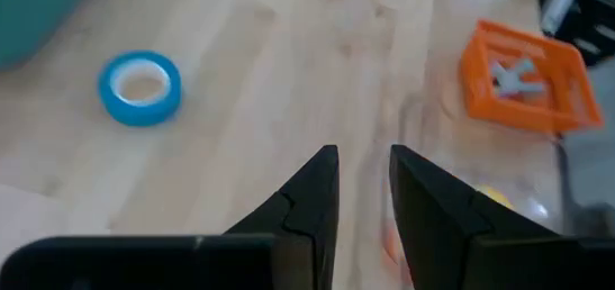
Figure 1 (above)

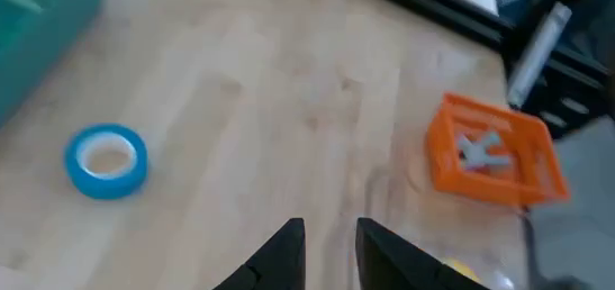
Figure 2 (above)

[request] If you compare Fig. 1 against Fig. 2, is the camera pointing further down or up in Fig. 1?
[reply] down
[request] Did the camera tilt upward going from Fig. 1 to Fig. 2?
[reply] yes
